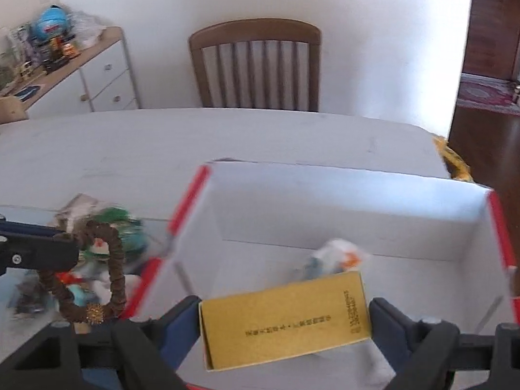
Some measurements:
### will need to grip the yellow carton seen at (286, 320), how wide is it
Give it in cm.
3

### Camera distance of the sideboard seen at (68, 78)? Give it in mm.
930

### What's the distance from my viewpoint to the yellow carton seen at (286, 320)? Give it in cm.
13

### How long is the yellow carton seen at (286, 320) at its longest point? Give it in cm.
6

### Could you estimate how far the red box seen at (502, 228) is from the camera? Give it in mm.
268

